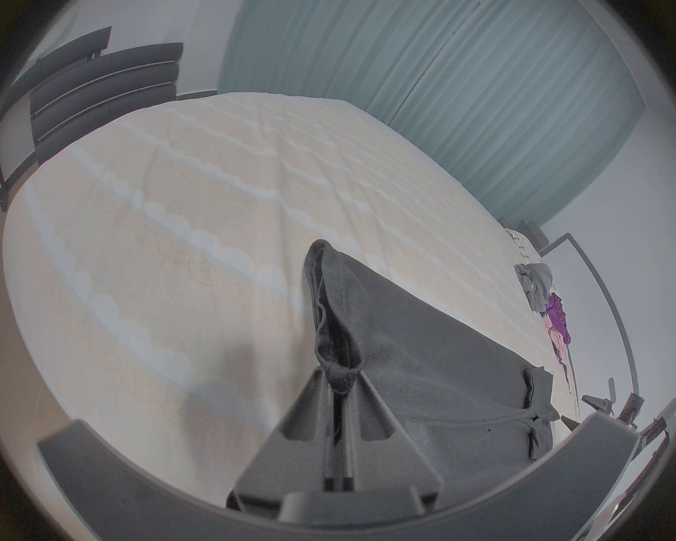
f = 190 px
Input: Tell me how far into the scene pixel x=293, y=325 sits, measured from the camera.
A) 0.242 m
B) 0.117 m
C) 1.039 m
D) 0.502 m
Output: B) 0.117 m
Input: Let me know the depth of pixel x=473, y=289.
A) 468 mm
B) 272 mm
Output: B) 272 mm
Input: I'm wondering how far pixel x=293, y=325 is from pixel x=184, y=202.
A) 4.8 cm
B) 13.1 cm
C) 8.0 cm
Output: B) 13.1 cm
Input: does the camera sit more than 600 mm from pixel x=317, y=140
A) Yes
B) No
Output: B) No
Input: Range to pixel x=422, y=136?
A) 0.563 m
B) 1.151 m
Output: B) 1.151 m
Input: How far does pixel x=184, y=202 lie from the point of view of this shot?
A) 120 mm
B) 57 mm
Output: A) 120 mm
